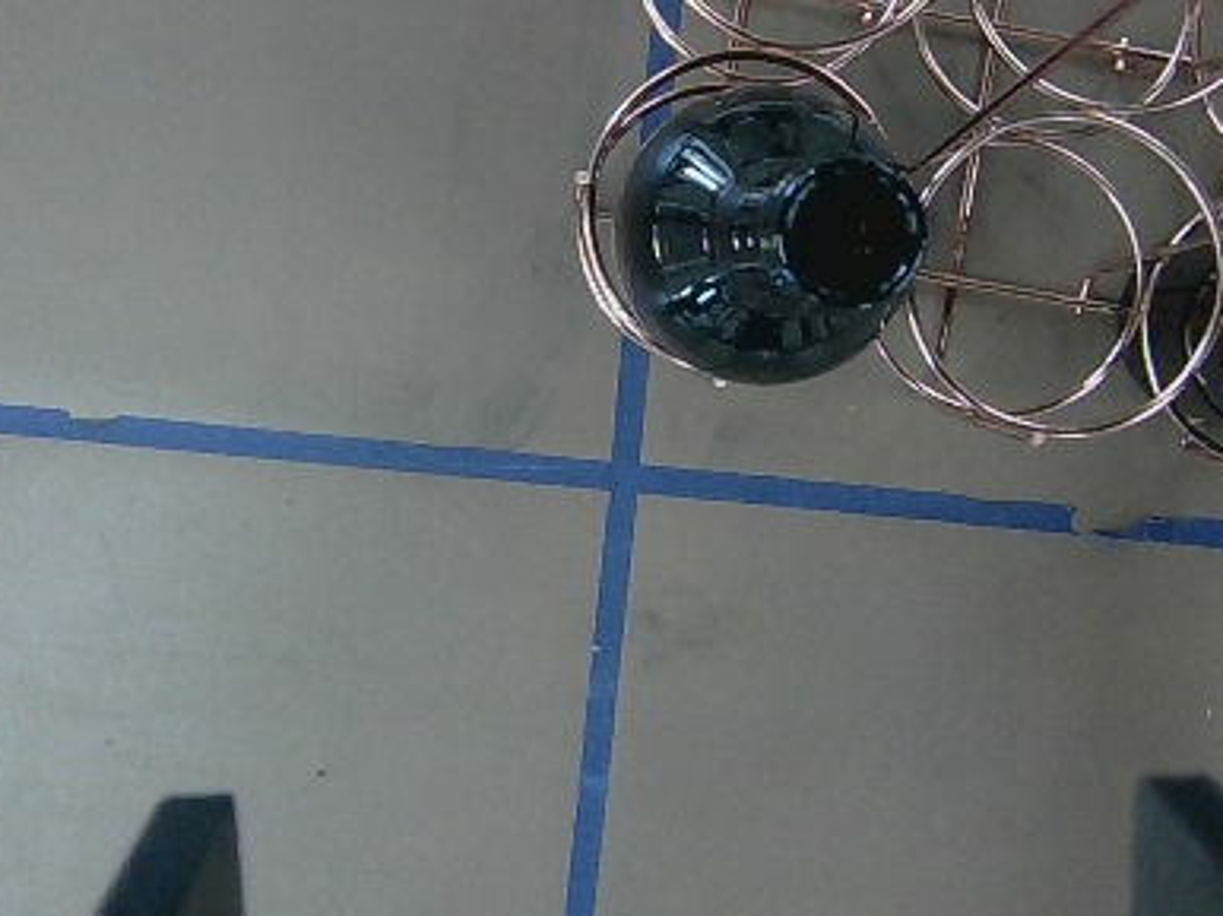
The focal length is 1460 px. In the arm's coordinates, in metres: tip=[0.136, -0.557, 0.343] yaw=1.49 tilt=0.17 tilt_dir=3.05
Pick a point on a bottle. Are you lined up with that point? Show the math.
Bottle: pixel (768, 213)
Going straight down, the gripper lands at: (607, 528)
Offset right in the image ~ 0.024 m
Offset up in the image ~ 0.077 m
Image right, in the arm's axes = (cos(yaw), sin(yaw)) = (cos(1.49), sin(1.49)) = (0.081, 0.997)
Image up, in the arm's axes = (-sin(yaw), cos(yaw)) = (-0.997, 0.081)
Move = offset right * image right + offset up * image up = 0.024 * (0.081, 0.997) + 0.077 * (-0.997, 0.081) = (-0.075, 0.030) m
Target = tip + move = (0.136, -0.557) + (-0.075, 0.030) = (0.061, -0.527) m
Distance to move = sqrt((-0.075)**2 + 0.030**2) = 0.081 m
Lined up (within 0.02 m)? 0.081 >= 0.02, so no
